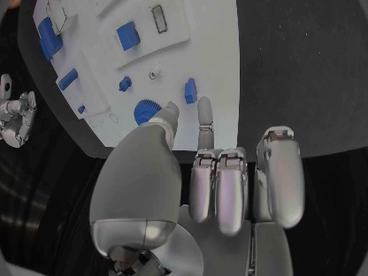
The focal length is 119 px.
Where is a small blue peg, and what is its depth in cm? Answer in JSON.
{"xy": [190, 89], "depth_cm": 13.2}
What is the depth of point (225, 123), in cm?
17.2
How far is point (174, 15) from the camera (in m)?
0.09
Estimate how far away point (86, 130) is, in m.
0.30
